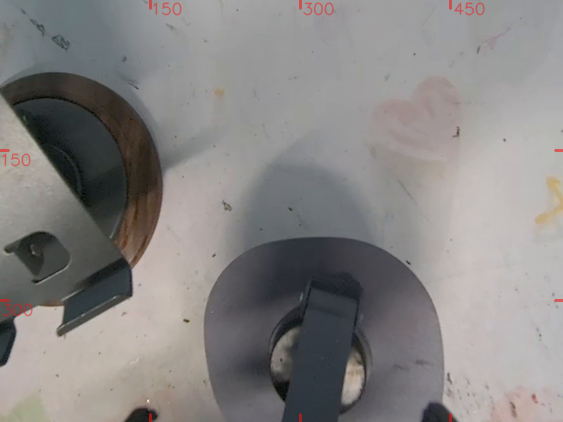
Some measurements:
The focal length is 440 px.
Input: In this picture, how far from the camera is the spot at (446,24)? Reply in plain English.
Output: The range from the camera to the spot at (446,24) is 7.2 in.
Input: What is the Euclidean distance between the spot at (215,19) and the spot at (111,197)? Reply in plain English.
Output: Measured point to point, the spot at (215,19) and the spot at (111,197) are 3.3 in apart.
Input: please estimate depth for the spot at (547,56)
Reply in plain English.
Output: The distance between the camera and the spot at (547,56) comes out to 7.1 in.
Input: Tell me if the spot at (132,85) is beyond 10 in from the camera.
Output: no
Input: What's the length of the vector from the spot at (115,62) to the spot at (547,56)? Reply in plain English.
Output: The distance separating the spot at (115,62) and the spot at (547,56) is roughly 7.3 in.
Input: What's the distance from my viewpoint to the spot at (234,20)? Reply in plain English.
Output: The scene depth at the spot at (234,20) is 7.4 in.
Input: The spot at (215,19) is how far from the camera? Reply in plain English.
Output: The depth of the spot at (215,19) is 7.4 in.
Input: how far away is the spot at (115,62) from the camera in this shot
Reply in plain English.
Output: The z-distance from the camera to the spot at (115,62) is 7.6 in.
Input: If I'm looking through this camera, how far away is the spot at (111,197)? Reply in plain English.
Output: The depth of the spot at (111,197) is 7.2 in.
